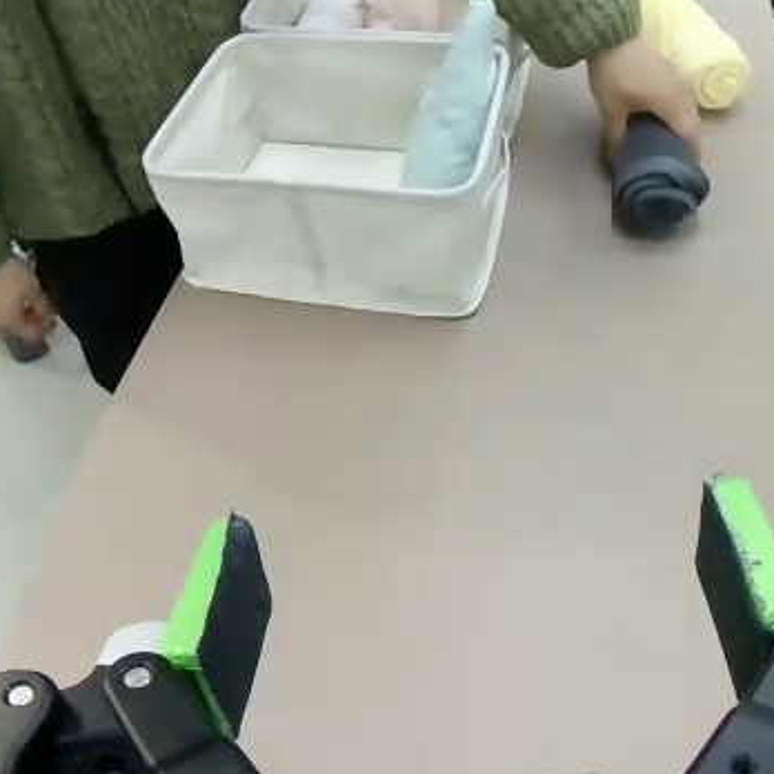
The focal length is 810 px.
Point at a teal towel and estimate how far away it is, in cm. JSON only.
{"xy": [445, 141], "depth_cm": 65.6}
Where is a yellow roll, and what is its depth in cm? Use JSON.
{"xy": [677, 25], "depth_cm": 83.5}
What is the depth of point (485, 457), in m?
0.593
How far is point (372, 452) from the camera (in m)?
0.603
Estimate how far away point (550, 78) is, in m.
0.902
